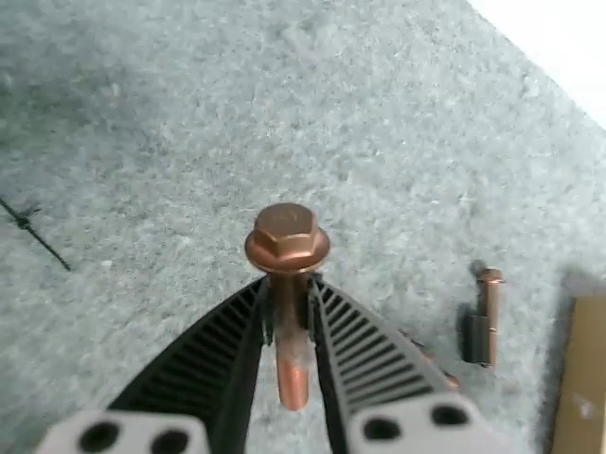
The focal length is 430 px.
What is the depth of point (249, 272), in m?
0.265
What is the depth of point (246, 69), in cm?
29.9
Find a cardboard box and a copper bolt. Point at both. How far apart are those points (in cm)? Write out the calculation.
Cardboard box: pixel (579, 432), depth ≈ 30.4 cm
Copper bolt: pixel (490, 278), depth ≈ 32.1 cm
Difference across the image ≈ 12.4 cm
Depth difference = 32.1 - 30.4 = 1.7 cm
Total distance = √(difference across the image² + depth difference²) = √(12.4² + 1.7²) = 12.5 cm
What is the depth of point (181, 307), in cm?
24.4
